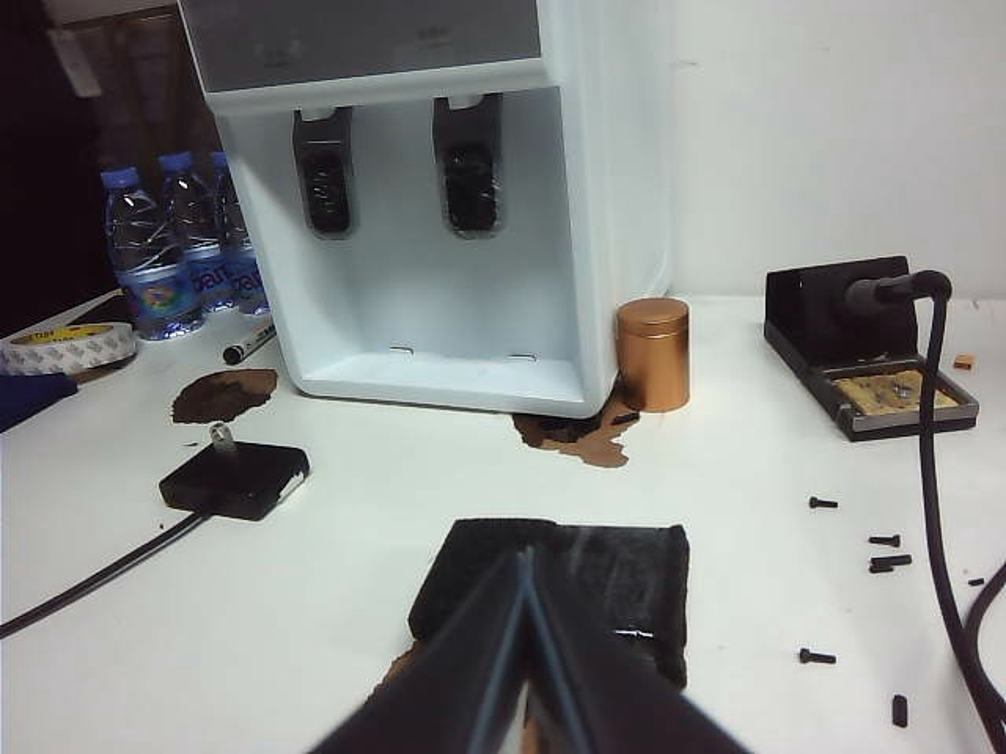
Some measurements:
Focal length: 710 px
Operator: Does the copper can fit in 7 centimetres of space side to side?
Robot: yes
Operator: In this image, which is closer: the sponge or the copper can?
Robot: the sponge
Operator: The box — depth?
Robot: roughly 42.4 centimetres
